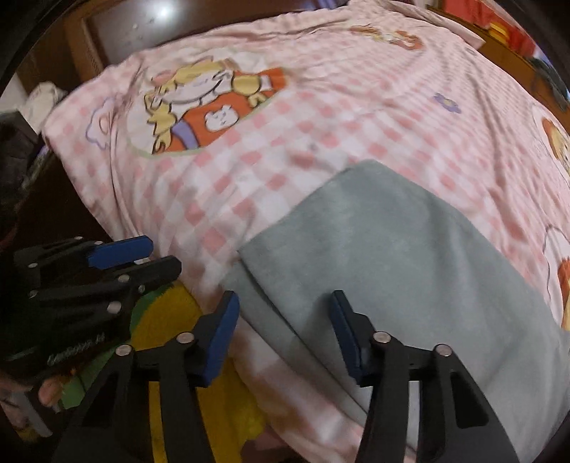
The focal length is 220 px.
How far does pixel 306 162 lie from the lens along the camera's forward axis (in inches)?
6.93

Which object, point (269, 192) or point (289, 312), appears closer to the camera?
point (289, 312)

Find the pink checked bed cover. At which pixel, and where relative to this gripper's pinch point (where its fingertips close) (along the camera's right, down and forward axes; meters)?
(321,118), offset (0.036, -0.164, 0.073)

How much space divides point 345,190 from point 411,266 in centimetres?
7.1

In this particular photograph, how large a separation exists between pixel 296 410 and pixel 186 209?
174 mm

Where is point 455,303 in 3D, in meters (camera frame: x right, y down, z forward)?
(0.119, 0.045, 0.116)

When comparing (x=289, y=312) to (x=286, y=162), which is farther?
(x=286, y=162)

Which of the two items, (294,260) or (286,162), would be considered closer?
(294,260)

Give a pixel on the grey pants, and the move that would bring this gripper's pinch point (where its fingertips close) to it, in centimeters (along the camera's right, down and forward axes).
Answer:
(392, 267), offset (6.8, -1.8, 0.1)

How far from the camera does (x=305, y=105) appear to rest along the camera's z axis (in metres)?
0.210

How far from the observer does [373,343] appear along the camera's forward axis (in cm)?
7.3

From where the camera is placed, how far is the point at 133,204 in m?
0.200

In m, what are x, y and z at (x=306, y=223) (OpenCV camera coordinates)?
(0.013, -0.011, 0.143)

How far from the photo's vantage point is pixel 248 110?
222 millimetres

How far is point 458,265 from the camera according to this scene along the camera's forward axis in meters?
0.124

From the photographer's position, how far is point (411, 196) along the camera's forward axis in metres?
0.145

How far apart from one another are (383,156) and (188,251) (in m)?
0.192

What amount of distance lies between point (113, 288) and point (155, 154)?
0.177 metres

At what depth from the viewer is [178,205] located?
0.569 ft
